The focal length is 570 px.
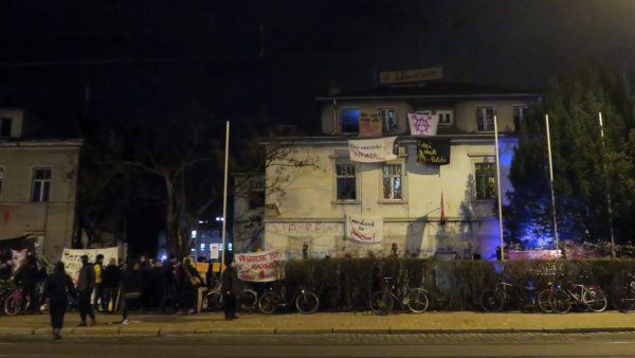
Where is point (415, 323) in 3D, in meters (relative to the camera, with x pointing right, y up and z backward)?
(2.59, -3.82, -15.11)

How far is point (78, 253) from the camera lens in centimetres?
2031

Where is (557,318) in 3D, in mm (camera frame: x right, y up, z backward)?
(6682, -3879, -15930)

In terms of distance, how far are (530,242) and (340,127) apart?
12.0 meters

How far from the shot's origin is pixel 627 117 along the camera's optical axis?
79.3ft

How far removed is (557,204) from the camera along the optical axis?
23750 millimetres

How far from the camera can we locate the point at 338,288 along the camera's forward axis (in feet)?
59.3

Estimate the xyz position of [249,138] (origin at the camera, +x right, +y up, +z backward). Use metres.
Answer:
(-3.67, 2.19, -30.75)

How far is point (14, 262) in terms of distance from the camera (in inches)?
870

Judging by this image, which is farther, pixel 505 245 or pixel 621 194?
pixel 505 245

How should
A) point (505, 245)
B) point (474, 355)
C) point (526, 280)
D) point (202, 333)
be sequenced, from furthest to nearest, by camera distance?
1. point (505, 245)
2. point (526, 280)
3. point (202, 333)
4. point (474, 355)

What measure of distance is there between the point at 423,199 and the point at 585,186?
8.69 m

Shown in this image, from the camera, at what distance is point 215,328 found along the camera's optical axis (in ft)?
47.8

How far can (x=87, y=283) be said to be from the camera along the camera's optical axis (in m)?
14.8

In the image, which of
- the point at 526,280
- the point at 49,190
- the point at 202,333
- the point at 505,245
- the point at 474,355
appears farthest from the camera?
the point at 49,190

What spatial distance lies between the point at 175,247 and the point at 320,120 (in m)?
11.3

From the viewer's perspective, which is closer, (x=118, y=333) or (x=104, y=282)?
(x=118, y=333)

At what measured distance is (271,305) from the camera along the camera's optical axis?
17875 millimetres

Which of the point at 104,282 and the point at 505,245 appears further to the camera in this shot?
the point at 505,245

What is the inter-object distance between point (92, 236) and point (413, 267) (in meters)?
22.2

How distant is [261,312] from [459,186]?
1538 centimetres

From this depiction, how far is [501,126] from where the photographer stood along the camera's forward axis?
103 feet

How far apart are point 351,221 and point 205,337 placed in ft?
51.4
